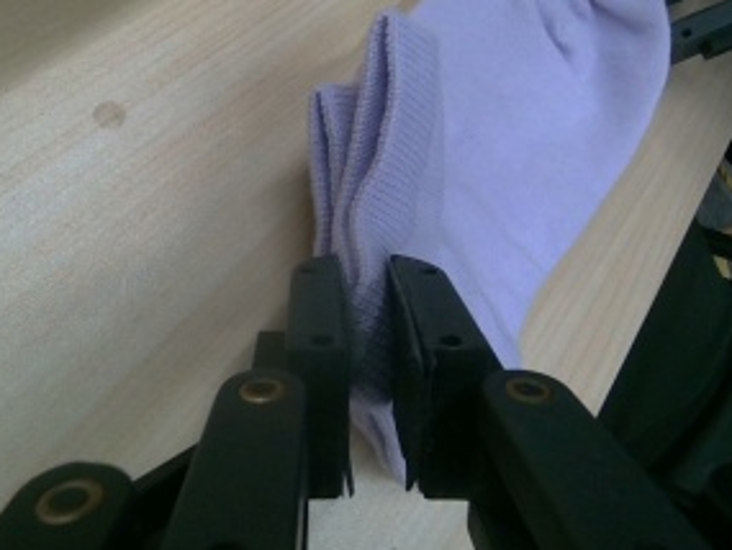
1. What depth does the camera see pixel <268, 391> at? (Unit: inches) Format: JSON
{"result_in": 2.7}
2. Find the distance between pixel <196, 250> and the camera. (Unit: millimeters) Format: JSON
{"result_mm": 119}
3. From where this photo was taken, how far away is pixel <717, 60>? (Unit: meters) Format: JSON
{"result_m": 0.255}
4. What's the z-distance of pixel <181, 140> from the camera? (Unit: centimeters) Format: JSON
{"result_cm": 12.1}
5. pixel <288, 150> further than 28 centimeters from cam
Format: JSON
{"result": false}
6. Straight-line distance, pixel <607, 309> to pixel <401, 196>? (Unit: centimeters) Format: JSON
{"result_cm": 10.8}
